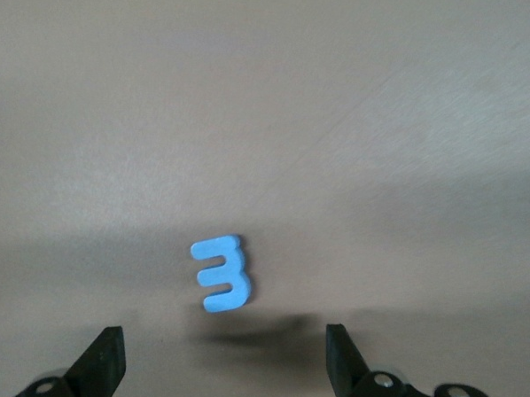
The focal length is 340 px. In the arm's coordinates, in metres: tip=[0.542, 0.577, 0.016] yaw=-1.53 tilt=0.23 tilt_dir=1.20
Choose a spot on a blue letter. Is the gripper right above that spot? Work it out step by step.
Blue letter: pixel (223, 275)
Going straight down, the gripper lands at: (234, 317)
Offset right in the image ≈ -0.004 m
Offset up in the image ≈ 0.023 m
Image right, in the arm's axes = (cos(yaw), sin(yaw)) = (cos(-1.53), sin(-1.53)) = (0.041, -0.999)
Image up, in the arm's axes = (-sin(yaw), cos(yaw)) = (0.999, 0.041)
Move = offset right × image right + offset up × image up = -0.004 × (0.041, -0.999) + 0.023 × (0.999, 0.041) = (0.023, 0.005) m
Goal = tip + move = (0.542, 0.577) + (0.023, 0.005) = (0.565, 0.582) m
Distance to move = √(0.023² + 0.005²) = 0.024 m
Lined up (within 0.02 m)? 0.024 ≥ 0.02, so no
